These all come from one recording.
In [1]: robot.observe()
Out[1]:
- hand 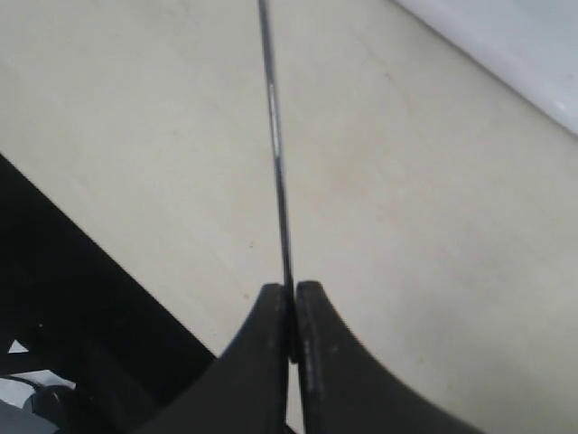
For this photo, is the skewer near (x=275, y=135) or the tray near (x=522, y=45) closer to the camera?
The tray
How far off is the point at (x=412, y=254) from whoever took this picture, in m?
0.171 meters
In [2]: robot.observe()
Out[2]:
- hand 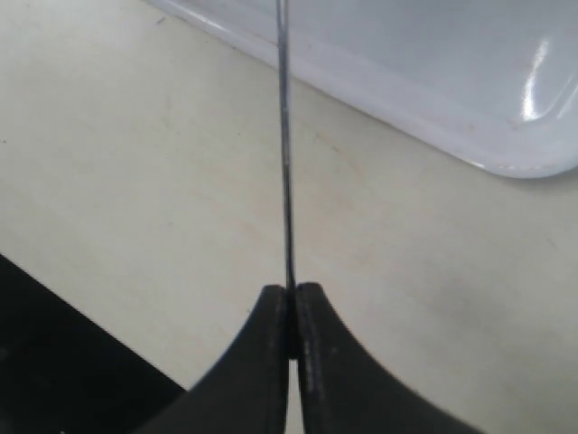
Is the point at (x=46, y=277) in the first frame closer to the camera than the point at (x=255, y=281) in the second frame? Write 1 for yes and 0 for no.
0
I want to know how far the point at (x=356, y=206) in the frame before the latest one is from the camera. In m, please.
0.174 meters
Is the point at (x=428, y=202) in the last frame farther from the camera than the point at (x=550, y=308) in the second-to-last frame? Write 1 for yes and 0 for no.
1
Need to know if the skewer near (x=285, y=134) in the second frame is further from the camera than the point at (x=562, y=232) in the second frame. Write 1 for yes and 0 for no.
1
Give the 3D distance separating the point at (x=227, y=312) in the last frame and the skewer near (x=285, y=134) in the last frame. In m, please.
0.092 meters
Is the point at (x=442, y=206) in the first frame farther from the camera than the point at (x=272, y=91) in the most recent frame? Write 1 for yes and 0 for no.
0
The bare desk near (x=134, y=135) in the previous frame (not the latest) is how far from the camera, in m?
0.199 meters
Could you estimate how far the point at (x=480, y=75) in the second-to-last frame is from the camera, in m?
0.148 meters
